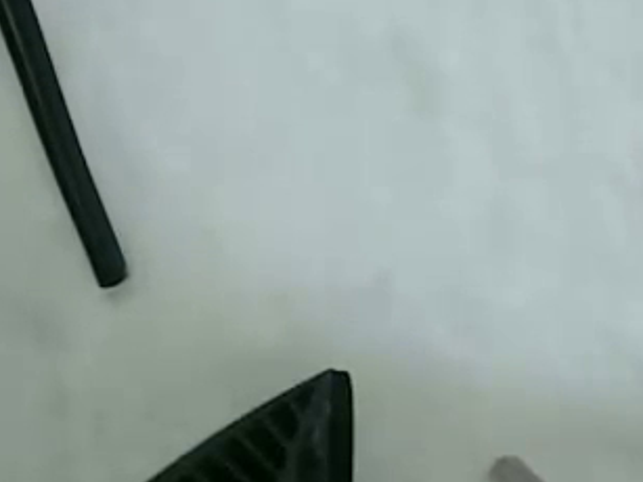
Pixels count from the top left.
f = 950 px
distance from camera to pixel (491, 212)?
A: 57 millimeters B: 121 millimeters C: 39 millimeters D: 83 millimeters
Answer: B: 121 millimeters
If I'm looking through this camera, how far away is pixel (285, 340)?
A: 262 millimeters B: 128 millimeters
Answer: B: 128 millimeters
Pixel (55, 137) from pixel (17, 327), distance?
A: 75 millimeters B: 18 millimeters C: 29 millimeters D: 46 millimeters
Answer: C: 29 millimeters
